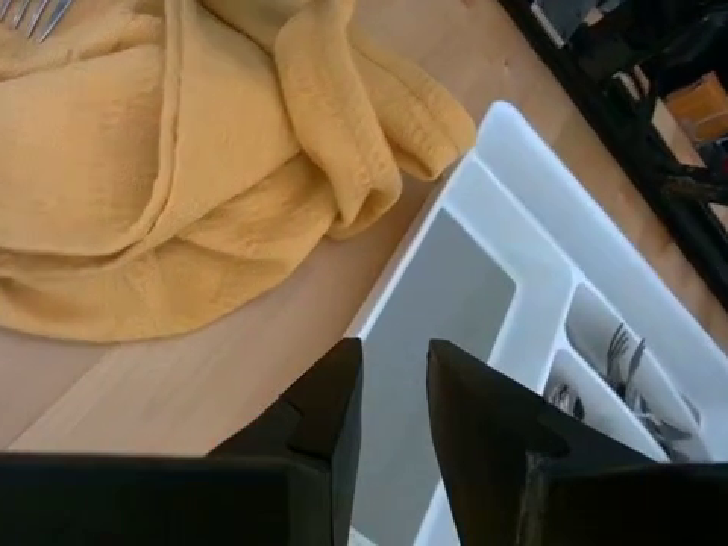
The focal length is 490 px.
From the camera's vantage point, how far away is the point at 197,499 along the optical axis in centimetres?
3.4

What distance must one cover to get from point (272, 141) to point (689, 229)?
1.643ft

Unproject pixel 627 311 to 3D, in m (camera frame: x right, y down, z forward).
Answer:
(0.229, 0.034, 0.440)

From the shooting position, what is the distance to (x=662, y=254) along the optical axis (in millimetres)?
530

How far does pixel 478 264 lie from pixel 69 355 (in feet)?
0.87

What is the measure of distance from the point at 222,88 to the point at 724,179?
50.8 cm

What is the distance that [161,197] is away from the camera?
198mm

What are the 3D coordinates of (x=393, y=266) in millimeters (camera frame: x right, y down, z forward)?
(16, -4, 272)

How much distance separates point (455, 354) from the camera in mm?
96

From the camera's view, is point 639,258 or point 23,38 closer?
point 23,38

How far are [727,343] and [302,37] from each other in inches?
22.64

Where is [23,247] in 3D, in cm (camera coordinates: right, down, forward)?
(-12.3, -0.9, 16.9)

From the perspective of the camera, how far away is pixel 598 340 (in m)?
0.38

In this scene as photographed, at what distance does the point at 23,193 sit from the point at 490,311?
288mm

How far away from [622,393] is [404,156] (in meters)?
0.24

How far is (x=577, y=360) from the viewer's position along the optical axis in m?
0.33

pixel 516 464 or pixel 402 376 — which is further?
pixel 402 376

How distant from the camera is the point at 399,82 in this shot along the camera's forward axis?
26.3 cm

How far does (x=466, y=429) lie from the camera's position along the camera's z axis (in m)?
0.08

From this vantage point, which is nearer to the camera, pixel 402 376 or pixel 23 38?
pixel 23 38

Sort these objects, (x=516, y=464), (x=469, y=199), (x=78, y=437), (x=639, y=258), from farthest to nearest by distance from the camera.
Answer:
(x=639, y=258)
(x=469, y=199)
(x=78, y=437)
(x=516, y=464)

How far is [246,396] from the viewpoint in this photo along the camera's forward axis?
0.24 m

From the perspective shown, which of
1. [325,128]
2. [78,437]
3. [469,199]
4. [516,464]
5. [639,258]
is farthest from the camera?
[639,258]
